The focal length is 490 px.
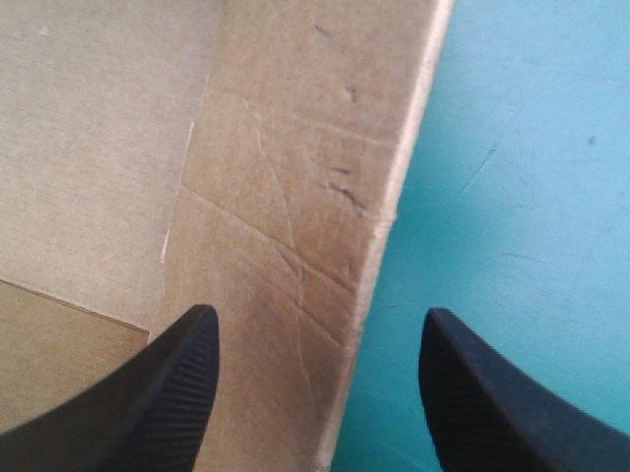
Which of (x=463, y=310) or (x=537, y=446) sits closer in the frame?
(x=537, y=446)

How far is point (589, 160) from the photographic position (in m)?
0.197

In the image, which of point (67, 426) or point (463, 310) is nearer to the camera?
point (67, 426)

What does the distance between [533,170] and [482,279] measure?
0.051 metres

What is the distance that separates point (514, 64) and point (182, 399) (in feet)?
0.582

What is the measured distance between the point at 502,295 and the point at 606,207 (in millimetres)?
54

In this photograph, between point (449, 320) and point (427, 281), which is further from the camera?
point (427, 281)

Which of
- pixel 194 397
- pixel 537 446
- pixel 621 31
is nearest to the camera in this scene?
pixel 537 446

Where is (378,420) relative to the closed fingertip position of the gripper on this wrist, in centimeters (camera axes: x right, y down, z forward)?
(2.9, 6.6, 11.0)

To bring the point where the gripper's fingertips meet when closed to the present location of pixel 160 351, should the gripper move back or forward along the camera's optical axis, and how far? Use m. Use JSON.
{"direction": "back", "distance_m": 0.029}

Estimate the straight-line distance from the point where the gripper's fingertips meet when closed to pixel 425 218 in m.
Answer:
0.108

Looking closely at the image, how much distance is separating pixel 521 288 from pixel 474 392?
13.6cm

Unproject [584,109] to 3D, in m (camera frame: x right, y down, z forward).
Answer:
(0.107, -0.041, 0.195)

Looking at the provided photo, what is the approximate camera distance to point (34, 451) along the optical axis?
6.1 cm

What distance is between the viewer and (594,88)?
0.193 m

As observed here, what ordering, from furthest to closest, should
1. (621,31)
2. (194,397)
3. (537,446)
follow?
(621,31) > (194,397) > (537,446)

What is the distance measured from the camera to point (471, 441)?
3.49 inches

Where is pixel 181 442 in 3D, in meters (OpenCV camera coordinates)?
(-0.026, 0.045, 0.095)

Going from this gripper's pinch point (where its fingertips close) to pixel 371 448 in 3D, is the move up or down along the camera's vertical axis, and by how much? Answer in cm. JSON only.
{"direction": "down", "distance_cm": 8.1}

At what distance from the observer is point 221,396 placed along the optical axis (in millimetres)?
161

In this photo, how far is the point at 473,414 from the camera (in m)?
0.087

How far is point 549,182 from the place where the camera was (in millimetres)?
201

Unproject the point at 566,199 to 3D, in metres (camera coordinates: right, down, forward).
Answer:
(0.103, -0.006, 0.201)

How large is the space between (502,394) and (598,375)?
0.158 m

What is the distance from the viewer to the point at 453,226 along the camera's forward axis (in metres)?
0.212

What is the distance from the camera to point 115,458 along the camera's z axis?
63 millimetres
